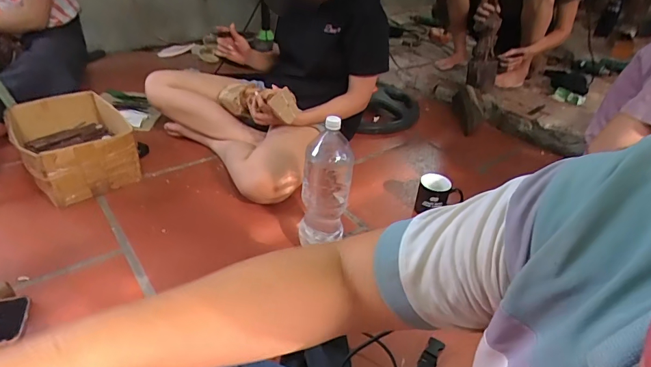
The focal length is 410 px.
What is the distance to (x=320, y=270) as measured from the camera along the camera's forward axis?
30.9 centimetres

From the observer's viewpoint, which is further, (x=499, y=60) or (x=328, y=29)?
(x=499, y=60)

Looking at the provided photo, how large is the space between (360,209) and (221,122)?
51.2cm

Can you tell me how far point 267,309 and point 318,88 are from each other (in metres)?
1.015

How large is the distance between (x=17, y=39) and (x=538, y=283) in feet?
5.537

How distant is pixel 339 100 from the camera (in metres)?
1.218

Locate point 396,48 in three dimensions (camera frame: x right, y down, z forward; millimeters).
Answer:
(349, -662, 1995)

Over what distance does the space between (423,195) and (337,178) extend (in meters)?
0.324

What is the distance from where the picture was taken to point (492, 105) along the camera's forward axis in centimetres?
152.7

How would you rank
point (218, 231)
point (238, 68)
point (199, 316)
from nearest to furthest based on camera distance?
1. point (199, 316)
2. point (218, 231)
3. point (238, 68)

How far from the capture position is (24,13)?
1.291 meters

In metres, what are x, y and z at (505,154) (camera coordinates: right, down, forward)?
(0.622, -0.101, 1.403)

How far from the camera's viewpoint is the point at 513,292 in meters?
0.237

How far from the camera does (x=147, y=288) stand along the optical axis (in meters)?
0.823

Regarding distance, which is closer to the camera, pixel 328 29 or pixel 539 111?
pixel 328 29

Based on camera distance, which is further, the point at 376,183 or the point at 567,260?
the point at 376,183

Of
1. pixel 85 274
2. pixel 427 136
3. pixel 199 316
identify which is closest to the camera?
pixel 199 316

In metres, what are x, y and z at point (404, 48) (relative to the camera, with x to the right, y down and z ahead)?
(0.394, -0.670, 2.022)

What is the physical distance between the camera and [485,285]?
252mm

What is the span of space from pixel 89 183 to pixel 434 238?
1.004 meters

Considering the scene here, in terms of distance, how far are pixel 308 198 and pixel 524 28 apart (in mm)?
1336

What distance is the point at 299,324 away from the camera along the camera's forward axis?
301mm

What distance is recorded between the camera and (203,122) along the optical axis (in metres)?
1.243
